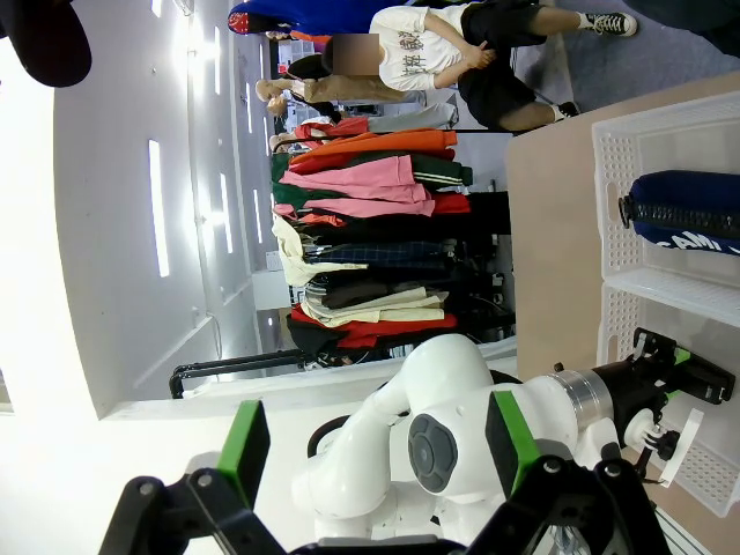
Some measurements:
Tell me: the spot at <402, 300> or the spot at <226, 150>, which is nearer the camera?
The spot at <402, 300>.
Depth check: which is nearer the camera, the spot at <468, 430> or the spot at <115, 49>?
The spot at <468, 430>.
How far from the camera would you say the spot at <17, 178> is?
1.55 metres.
